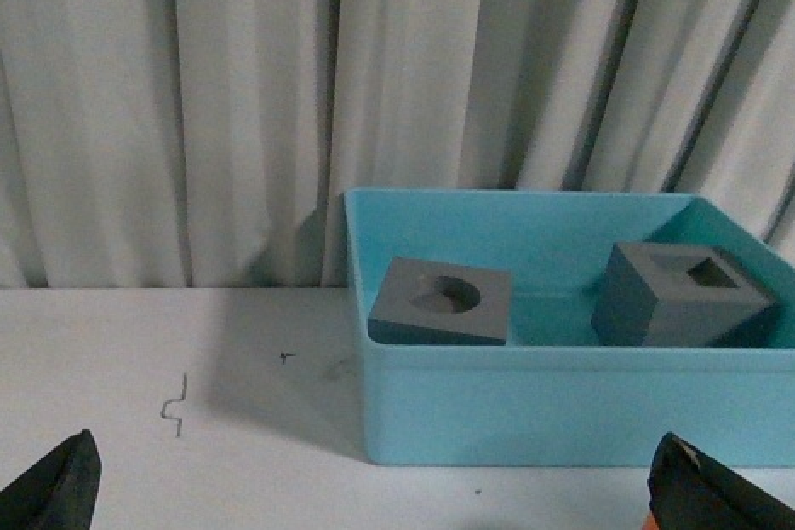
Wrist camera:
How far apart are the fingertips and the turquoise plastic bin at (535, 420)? 35.7 centimetres away.
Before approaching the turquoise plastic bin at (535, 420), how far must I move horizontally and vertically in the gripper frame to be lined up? Go 14.0 centimetres to the right and 21.0 centimetres down.
